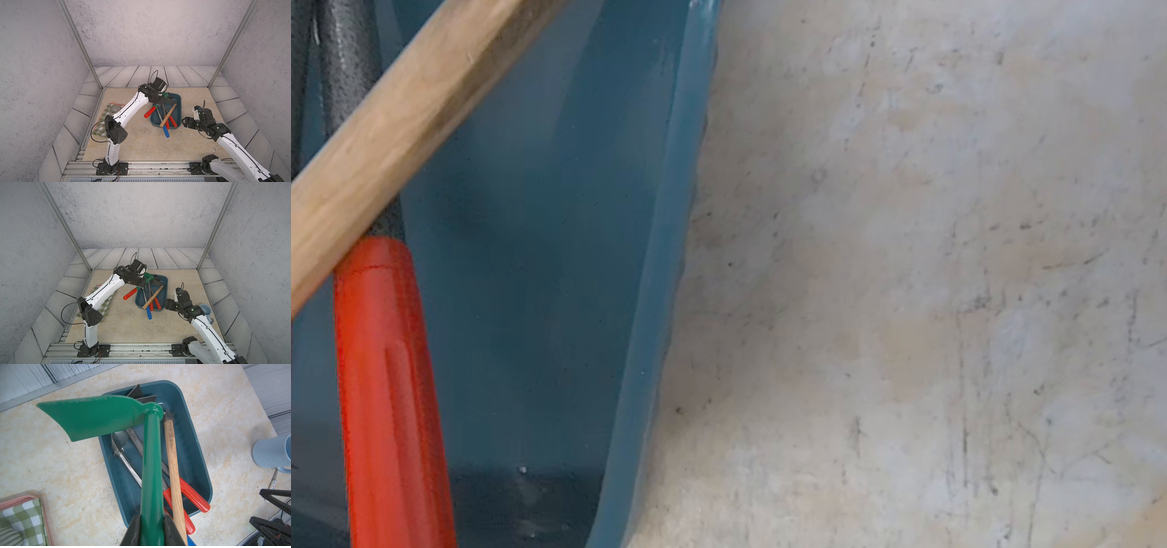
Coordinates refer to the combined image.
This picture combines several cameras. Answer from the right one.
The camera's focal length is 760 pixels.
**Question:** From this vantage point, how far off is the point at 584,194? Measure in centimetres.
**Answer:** Somewhere near 27.3 centimetres.

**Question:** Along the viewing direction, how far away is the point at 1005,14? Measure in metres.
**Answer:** The camera is 0.264 metres from the point at 1005,14.

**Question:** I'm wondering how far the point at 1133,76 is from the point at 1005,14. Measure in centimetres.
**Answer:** Close to 3.9 centimetres.

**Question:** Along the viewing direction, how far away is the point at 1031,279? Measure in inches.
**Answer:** It's 9.6 inches away.

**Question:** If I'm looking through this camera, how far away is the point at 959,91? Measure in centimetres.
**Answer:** Close to 26.0 centimetres.

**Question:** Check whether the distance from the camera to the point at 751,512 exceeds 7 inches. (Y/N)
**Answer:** Y.

